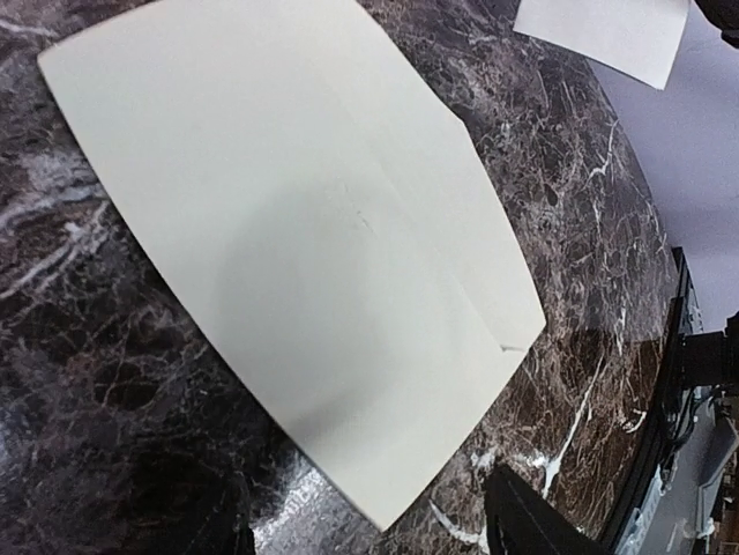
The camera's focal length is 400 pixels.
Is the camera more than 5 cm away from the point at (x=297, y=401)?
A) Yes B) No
A)
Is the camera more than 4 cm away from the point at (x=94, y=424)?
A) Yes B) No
A)
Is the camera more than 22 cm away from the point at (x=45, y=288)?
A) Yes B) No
B)
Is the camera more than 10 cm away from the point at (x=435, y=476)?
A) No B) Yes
B)
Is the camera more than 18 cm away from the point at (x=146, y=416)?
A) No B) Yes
A)
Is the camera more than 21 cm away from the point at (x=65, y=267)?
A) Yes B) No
B)
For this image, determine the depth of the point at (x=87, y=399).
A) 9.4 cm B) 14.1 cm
A)
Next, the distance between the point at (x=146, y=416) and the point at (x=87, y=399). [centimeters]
1.9 cm
